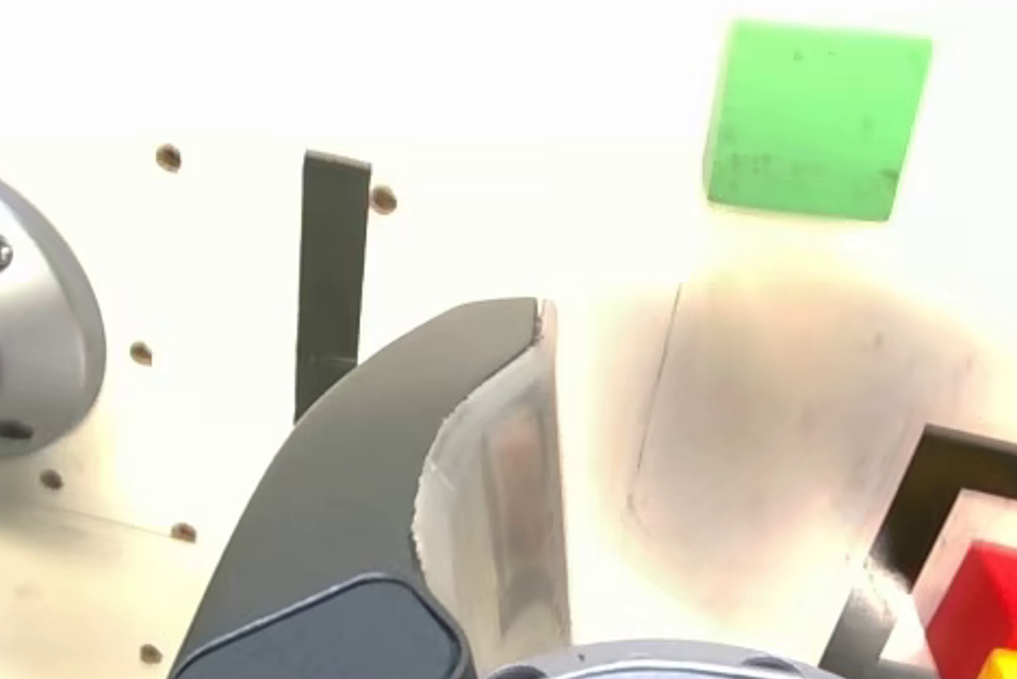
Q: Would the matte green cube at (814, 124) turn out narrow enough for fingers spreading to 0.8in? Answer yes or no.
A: No.
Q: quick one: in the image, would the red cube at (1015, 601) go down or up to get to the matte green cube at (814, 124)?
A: Up.
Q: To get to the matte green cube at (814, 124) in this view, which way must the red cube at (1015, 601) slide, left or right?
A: Left.
